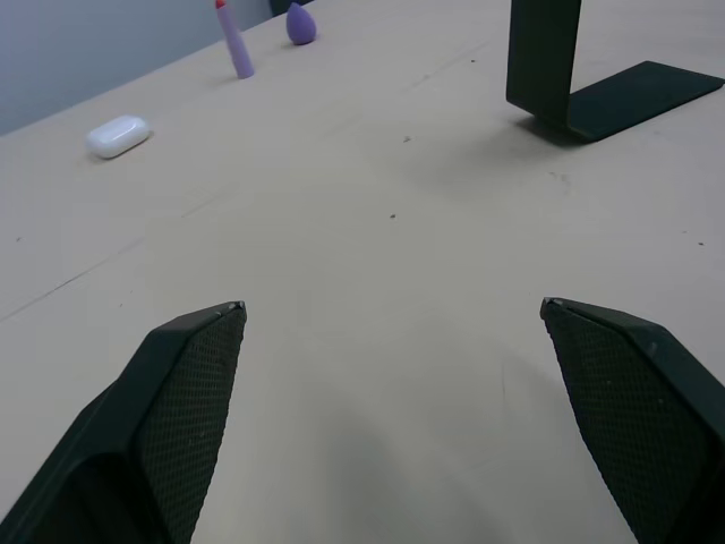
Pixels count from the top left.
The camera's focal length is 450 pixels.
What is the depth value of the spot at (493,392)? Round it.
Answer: ~15 cm.
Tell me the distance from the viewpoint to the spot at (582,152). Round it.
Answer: ~25 cm.
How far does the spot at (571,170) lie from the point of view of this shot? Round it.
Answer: ~24 cm.
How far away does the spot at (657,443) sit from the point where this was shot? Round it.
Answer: ~6 cm.
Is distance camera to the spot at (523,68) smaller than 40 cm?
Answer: Yes.
